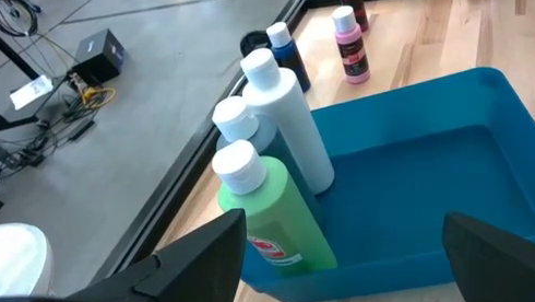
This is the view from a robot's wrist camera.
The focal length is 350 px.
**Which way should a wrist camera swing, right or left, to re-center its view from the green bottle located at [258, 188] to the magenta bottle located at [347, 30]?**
right

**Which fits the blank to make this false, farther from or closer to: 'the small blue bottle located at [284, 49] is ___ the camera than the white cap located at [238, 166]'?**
closer to

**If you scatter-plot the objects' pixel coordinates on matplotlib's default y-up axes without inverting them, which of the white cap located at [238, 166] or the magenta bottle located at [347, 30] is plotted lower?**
the magenta bottle

